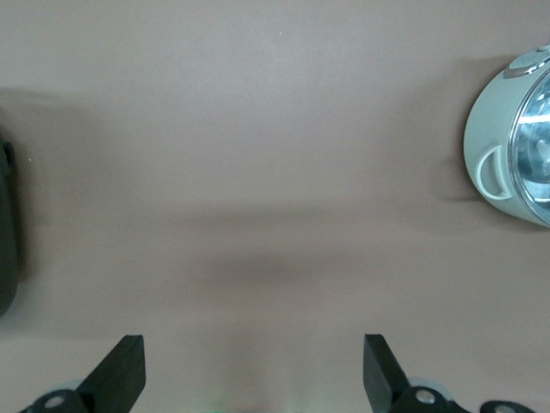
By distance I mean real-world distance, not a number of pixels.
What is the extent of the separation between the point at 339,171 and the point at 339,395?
413 millimetres

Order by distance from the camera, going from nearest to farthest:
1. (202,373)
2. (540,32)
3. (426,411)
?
(426,411), (540,32), (202,373)

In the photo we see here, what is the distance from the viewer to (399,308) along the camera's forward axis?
64.3 centimetres

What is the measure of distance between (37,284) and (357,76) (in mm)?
631

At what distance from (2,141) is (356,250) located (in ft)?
1.939

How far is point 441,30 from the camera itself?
542 mm

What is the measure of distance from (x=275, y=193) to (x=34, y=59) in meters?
0.418

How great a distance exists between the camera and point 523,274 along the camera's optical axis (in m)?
0.628

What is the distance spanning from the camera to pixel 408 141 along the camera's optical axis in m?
0.579

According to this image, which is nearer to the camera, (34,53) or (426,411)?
(426,411)

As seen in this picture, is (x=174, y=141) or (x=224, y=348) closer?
(x=174, y=141)

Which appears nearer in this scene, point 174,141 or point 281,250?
point 174,141

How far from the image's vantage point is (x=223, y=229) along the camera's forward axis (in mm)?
613

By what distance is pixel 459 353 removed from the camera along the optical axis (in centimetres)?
66.2

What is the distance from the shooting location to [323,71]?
1.825 ft

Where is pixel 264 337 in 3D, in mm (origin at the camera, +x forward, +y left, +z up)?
(656, 18, -230)

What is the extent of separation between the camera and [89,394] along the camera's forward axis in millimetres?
115

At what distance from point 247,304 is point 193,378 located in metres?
0.177

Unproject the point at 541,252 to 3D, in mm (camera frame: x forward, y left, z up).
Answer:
(619, -450, -77)

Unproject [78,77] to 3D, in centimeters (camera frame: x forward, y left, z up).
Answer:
(56.1, 29.9, 19.6)

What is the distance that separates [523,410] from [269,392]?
0.657 metres

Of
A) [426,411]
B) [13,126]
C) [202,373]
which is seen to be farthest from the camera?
[202,373]

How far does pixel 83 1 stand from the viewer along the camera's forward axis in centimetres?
53.7
